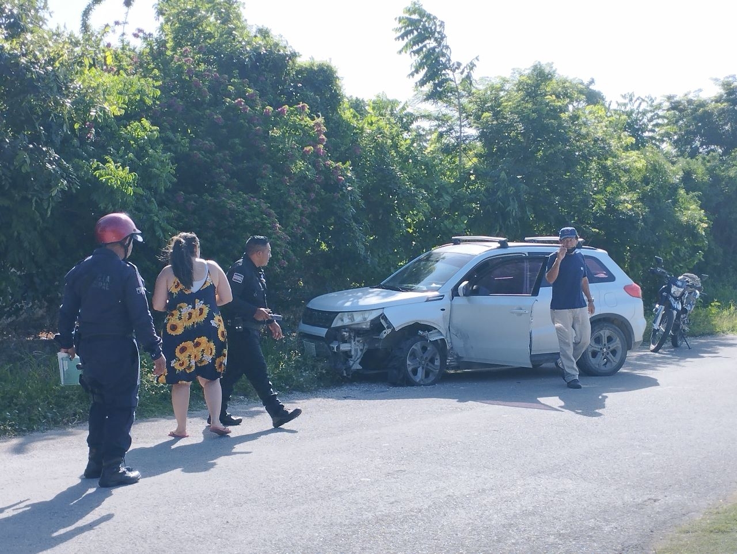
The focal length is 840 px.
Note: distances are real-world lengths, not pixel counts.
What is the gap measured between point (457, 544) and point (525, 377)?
6.58 metres

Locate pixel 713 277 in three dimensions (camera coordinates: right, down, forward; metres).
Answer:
(9.58, 0.00, 23.36)

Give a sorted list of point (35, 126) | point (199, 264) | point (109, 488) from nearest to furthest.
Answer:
point (109, 488)
point (199, 264)
point (35, 126)

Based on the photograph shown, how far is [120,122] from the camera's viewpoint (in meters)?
10.6

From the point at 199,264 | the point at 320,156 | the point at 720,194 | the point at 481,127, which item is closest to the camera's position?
the point at 199,264

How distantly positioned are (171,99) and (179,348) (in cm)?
563

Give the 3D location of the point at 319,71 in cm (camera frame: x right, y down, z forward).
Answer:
(-81, -341, 1391)

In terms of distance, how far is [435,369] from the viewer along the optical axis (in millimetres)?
10344

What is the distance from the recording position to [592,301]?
10375 millimetres

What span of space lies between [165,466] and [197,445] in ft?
2.35

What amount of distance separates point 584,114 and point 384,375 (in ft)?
27.3

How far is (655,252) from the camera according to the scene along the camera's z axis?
1864cm

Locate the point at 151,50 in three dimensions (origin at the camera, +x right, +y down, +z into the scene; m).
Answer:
(-3.24, -3.39, 12.56)

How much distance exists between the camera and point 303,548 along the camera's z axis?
4660 mm

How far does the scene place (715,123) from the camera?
29.4m

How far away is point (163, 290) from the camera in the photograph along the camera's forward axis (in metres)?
6.92

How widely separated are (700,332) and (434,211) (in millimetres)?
6409

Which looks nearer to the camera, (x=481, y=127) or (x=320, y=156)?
(x=320, y=156)

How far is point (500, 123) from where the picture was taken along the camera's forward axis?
16.0 meters

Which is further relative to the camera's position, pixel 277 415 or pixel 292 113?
pixel 292 113

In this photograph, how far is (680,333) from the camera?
14789 millimetres

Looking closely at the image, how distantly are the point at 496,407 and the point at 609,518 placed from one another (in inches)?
141

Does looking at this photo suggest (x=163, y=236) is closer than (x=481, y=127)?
Yes
